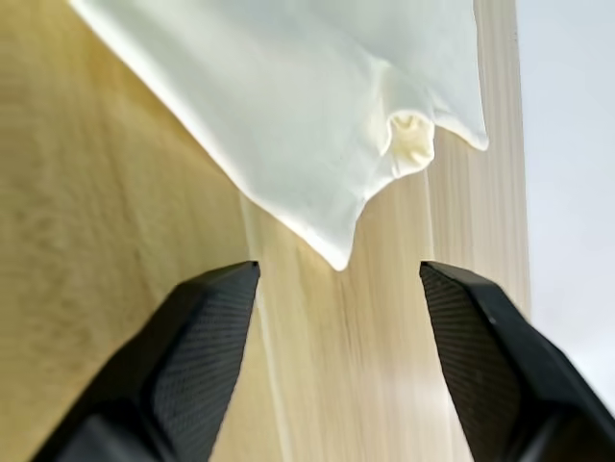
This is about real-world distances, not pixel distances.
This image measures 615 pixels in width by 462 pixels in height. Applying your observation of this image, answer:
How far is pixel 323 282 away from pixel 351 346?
4.8cm

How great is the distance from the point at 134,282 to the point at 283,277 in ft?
0.196

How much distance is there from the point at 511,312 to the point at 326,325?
0.103 metres

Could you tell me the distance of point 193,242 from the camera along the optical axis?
10.1cm

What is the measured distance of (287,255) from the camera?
0.133 m

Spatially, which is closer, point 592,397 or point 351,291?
point 592,397

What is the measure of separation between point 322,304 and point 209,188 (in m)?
0.082

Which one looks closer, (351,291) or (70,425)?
(70,425)

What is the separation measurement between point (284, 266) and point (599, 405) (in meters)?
0.105

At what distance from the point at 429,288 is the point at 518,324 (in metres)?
0.034

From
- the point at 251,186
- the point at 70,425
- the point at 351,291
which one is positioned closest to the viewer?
the point at 70,425

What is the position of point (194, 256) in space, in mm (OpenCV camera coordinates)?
(-41, 3, 101)

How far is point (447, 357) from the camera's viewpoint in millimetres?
81

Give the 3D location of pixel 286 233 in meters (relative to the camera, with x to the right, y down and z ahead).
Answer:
(-0.011, -0.007, 0.132)

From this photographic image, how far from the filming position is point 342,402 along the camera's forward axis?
167 millimetres

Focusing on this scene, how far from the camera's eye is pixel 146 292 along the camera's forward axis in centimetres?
9.1

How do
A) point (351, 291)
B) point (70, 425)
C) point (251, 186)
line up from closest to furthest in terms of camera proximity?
point (70, 425), point (251, 186), point (351, 291)

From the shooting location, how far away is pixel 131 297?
89 mm

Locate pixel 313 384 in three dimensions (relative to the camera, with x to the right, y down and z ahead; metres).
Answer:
(0.001, 0.070, 0.149)

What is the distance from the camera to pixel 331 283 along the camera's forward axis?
0.158 m

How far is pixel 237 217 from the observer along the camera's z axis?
11.3 centimetres

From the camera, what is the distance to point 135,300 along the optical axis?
0.293 ft
